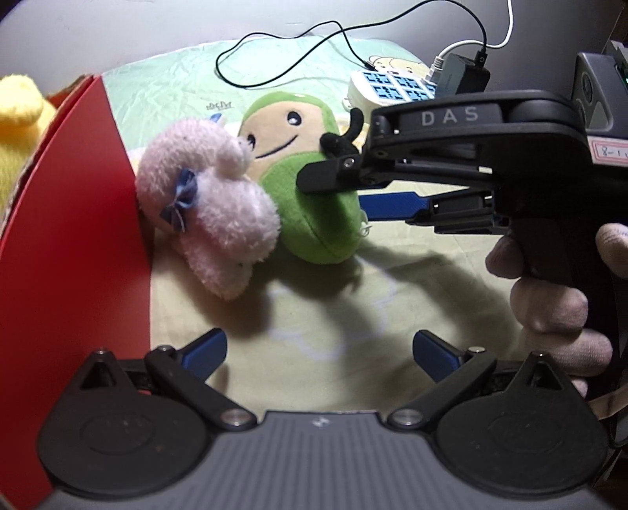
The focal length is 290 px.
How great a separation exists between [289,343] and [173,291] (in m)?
0.085

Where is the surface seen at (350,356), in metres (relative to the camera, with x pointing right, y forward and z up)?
(0.016, 0.170, -0.057)

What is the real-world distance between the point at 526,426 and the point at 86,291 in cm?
15.3

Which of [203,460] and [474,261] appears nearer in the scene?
[203,460]

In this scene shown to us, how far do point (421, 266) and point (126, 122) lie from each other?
35.5 cm

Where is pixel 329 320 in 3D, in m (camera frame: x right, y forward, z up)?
(0.003, 0.181, -0.037)

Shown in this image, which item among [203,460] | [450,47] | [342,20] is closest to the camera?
[203,460]

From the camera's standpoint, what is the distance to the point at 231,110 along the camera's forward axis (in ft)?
0.926

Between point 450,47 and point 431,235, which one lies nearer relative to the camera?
point 431,235

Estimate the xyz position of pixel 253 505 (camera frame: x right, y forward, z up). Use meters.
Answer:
(-0.012, 0.035, -0.041)

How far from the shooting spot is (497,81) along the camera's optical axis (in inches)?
24.50

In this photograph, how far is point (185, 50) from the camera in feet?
1.227

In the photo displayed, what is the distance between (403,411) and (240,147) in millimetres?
137

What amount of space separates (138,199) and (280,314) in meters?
0.118

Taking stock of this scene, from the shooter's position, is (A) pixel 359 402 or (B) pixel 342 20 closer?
(A) pixel 359 402

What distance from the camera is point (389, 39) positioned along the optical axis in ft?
1.580

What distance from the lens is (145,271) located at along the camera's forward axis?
0.168m

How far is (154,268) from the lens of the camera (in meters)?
0.181

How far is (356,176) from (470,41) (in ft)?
1.076

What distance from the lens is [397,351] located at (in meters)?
0.175

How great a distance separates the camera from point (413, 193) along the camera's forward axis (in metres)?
0.170

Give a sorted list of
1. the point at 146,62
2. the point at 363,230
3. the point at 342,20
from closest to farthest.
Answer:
the point at 363,230 → the point at 146,62 → the point at 342,20

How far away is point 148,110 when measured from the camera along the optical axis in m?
0.276
